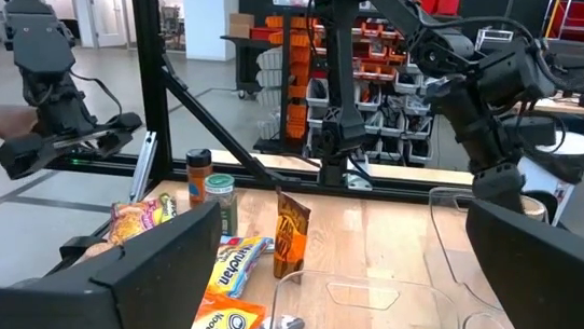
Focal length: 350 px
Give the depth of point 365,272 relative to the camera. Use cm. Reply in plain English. Along the camera's viewing axis, point 365,272 is 51.7 cm out.
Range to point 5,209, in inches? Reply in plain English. From where the picture was taken, point 5,209 is about 86.0 in away.
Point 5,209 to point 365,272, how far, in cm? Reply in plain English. From point 5,209 to point 365,272 it is 248.7 cm.
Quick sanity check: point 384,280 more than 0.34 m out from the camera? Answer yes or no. Yes
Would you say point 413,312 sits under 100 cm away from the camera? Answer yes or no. Yes
